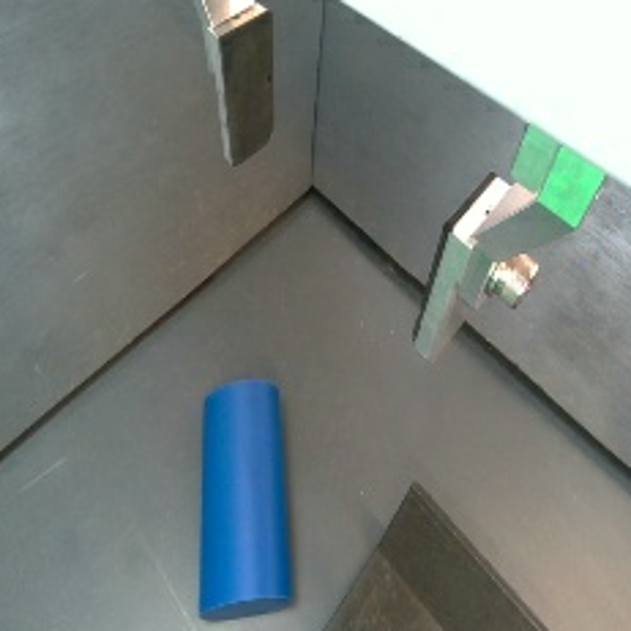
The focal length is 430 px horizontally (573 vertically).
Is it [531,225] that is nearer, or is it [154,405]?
[531,225]

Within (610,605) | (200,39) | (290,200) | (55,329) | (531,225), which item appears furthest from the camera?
(290,200)

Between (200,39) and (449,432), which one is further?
(200,39)

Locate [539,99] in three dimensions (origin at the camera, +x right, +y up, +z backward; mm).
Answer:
(37, 26, -70)

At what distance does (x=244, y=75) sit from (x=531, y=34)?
10.0 cm

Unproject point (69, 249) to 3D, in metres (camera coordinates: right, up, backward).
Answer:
(-0.175, 0.035, -0.298)

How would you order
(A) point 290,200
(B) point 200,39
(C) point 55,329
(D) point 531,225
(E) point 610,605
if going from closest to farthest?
1. (D) point 531,225
2. (E) point 610,605
3. (C) point 55,329
4. (B) point 200,39
5. (A) point 290,200

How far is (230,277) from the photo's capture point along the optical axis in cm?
36.5

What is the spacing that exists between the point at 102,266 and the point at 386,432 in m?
0.226

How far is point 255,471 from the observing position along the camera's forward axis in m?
0.251

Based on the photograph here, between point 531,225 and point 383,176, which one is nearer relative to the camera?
point 531,225

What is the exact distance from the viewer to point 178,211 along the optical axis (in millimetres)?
339

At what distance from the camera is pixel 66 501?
0.902 ft

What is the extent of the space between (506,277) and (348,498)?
204 mm

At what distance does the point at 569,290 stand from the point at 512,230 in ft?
0.817

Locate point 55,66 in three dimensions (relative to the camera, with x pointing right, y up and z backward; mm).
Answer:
(-180, 129, -288)

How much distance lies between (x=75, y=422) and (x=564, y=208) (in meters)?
0.317

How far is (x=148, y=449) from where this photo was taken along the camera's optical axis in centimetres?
29.3

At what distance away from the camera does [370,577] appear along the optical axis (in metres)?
0.255

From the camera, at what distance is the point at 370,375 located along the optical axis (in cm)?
32.6

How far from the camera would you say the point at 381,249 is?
385 millimetres

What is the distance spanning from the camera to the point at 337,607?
0.254 m

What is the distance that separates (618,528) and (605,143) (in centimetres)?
29.0
